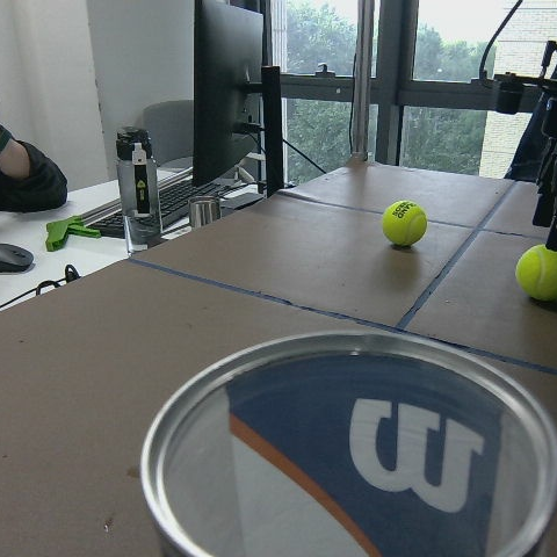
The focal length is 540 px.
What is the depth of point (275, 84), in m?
1.154
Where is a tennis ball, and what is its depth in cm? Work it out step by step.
Location: (547, 273)
Endpoints: (538, 298), (553, 251)
Span in the image = sqrt((553 - 538)^2 + (298 - 251)^2) = 49 px
Real span ≈ 5.7 cm
Depth = focal length * real span / span in the image = 540 * 5.7 / 49 = 62.8 cm
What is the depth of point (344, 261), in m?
0.755
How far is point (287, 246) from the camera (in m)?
0.810
